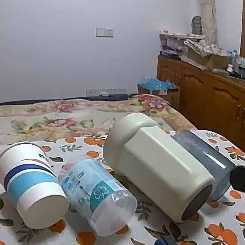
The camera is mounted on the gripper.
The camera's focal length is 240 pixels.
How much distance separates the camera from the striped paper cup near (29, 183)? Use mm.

~212 millimetres

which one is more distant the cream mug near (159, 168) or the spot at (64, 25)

the spot at (64, 25)

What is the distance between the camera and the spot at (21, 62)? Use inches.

~75.5 inches

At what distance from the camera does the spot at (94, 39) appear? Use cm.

~211.1 centimetres

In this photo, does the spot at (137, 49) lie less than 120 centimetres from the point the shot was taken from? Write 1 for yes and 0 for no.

0

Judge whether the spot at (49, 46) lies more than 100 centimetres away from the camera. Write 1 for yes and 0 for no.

1

